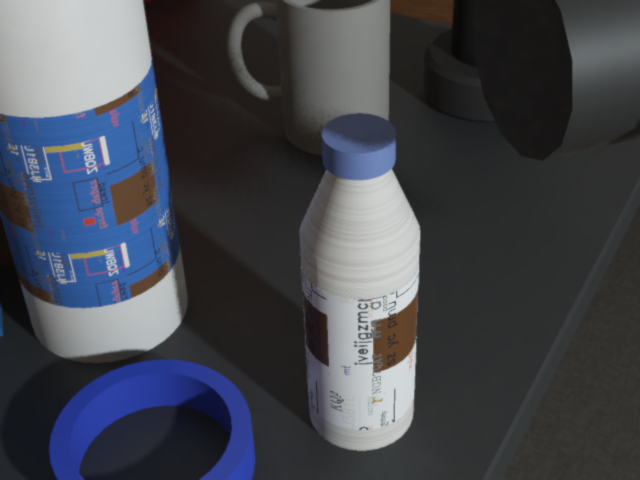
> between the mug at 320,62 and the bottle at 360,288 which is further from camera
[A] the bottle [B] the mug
[B] the mug
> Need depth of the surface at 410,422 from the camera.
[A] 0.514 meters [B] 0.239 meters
[A] 0.514 meters
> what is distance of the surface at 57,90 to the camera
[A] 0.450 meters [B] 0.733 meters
[A] 0.450 meters
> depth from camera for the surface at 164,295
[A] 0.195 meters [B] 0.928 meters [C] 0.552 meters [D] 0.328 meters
[C] 0.552 meters
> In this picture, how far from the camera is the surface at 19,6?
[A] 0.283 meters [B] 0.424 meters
[B] 0.424 meters
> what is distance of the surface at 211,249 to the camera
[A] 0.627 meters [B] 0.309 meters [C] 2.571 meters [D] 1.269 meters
[A] 0.627 meters
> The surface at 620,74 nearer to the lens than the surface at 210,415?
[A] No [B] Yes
[B] Yes
